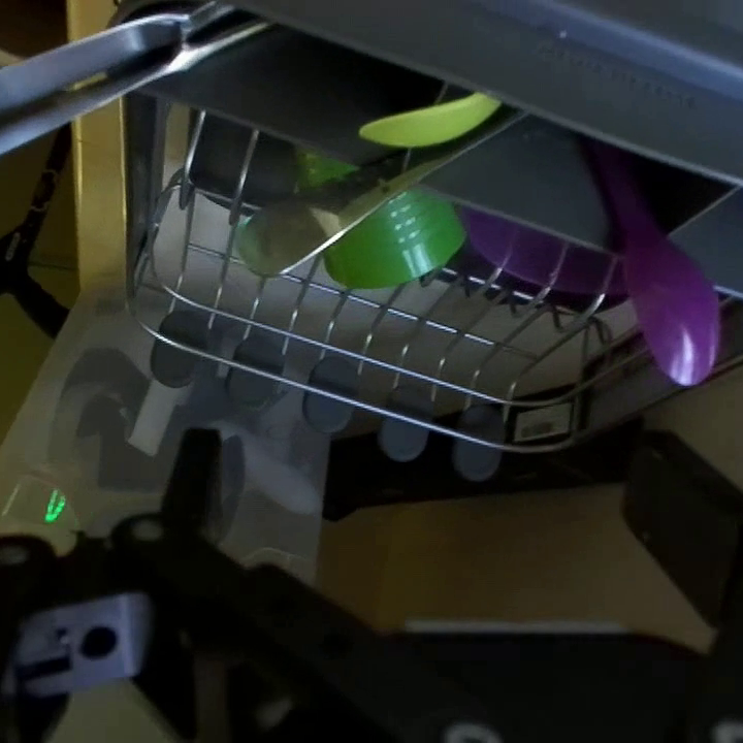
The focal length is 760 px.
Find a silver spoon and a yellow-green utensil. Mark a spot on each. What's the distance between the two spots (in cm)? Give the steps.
Silver spoon: pixel (287, 236), depth: about 27.7 cm
Yellow-green utensil: pixel (431, 122), depth: about 22.3 cm
Offset across the image: about 4.8 cm
Depth offset = 27.7 - 22.3 = 5.4 cm
Straight-line distance = sqrt(offset across the image^2 + depth offset^2) = sqrt(4.8^2 + 5.4^2) = 7.2 cm
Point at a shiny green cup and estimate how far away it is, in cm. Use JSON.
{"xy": [408, 245], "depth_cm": 35.1}
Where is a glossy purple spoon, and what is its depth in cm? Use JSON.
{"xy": [675, 299], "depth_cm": 25.0}
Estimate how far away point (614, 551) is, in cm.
71.1
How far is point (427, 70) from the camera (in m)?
0.209
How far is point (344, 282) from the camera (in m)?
0.371
